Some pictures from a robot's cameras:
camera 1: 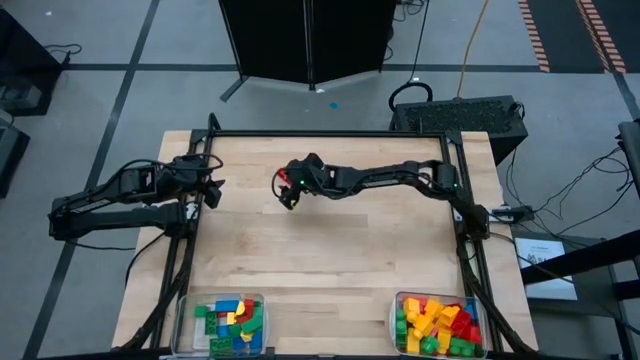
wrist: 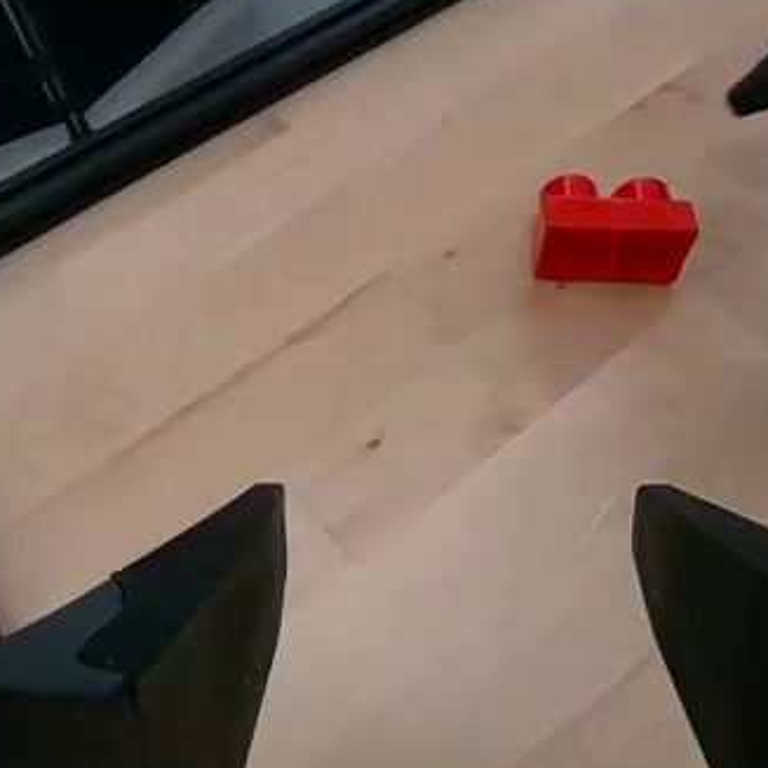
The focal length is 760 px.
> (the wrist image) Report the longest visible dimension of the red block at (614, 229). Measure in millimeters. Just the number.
67
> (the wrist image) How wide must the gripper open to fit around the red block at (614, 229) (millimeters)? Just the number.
41
